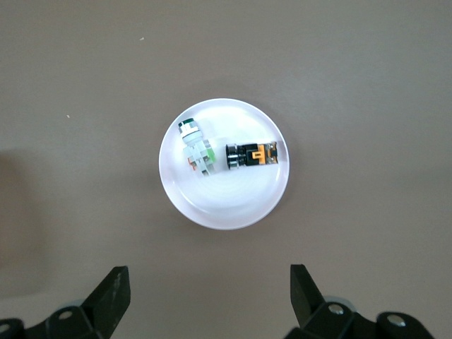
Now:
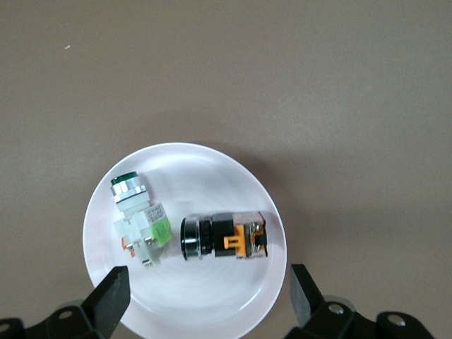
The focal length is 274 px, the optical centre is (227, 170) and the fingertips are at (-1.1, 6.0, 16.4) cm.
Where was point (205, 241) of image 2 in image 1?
[240, 156]
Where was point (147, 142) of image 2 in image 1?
[199, 99]
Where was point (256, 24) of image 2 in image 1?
[269, 21]
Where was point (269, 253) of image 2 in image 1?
[278, 165]
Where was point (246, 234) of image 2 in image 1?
[265, 149]
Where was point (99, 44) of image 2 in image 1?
[164, 36]
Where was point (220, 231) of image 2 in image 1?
[250, 149]
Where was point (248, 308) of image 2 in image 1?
[266, 200]
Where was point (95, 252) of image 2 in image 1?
[166, 172]
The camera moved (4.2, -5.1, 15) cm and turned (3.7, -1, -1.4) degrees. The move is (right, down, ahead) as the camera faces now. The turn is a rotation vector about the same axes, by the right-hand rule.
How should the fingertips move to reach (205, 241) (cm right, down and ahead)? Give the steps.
Same point in image 1: (240, 156)
Lens distortion: small
Corrected for the turn = (240, 156) rotated by (-3.7, 1, 1.4) degrees = (245, 174)
Shift in y = 174 - 241 = -67 px
Pixels from centre = 174 - 170 = 4 px
Depth = (focal length × move down - pixels from centre × move ahead) / shift = (274 × (-5.1) - 4 × 15) / (-67) = (-1397.4 - 60) / (-67) = -1457.4 / (-67) = 21.8 cm
Right of the camera = (x - centre x) × depth / focal length = (205 - 227) × 21.8 / 274 = -1.8 cm
Down from the camera = (y - centre y) × depth / focal length = (241 - 170) × 21.8 / 274 = 5.6 cm
Offset = (right, down, depth) - fingertips = (-1.8, 5.6, 21.8) - (-1.1, 6.0, 16.4) = (-0.7, -0.4, 5.4) cm
Between the fingers? no
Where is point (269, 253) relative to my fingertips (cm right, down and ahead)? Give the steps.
Same point in image 1: (278, 165)
Lens distortion: small
Corrected for the turn = (278, 165) rotated by (-3.7, 1, 1.4) degrees = (283, 184)
Shift in y = 184 - 253 = -69 px
Pixels from centre = 184 - 170 = 14 px
Depth = (focal length × move down - pixels from centre × move ahead) / shift = (274 × (-5.1) - 14 × 15) / (-69) = (-1397.4 - 210) / (-69) = -1607.4 / (-69) = 23.3 cm
Right of the camera = (x - centre x) × depth / focal length = (269 - 227) × 23.3 / 274 = 3.6 cm
Down from the camera = (y - centre y) × depth / focal length = (253 - 170) × 23.3 / 274 = 7.1 cm
Offset = (right, down, depth) - fingertips = (3.6, 7.1, 23.3) - (-1.1, 6.0, 16.4) = (4.7, 1.1, 6.9) cm
Between the fingers? no
